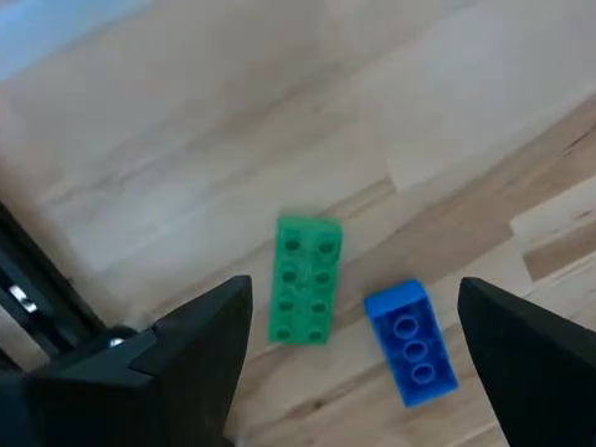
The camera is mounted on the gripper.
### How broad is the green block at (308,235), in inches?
Approximately 1.2 in.

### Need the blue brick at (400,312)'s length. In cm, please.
Approximately 6.6 cm.

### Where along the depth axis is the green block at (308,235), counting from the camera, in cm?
Approximately 19.2 cm.

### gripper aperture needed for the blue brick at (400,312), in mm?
Approximately 30 mm.

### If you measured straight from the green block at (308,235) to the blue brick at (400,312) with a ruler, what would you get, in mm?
Approximately 63 mm.

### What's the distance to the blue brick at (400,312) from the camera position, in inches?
Approximately 8.1 in.

